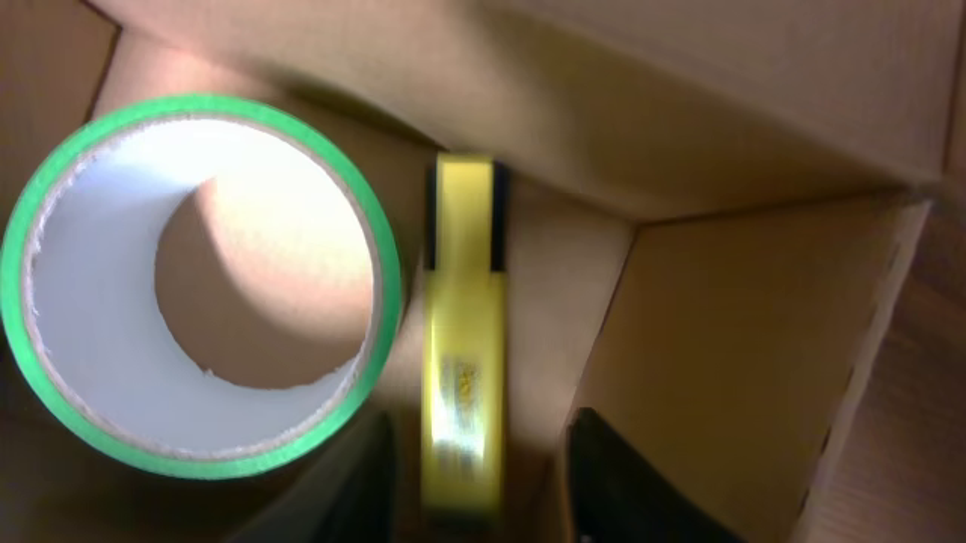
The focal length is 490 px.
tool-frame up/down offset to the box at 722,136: up: 2 inches
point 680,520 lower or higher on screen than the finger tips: lower
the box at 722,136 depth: 3 inches
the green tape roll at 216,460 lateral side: left
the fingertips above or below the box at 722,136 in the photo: below
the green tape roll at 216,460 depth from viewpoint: 5 inches
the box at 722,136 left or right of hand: right
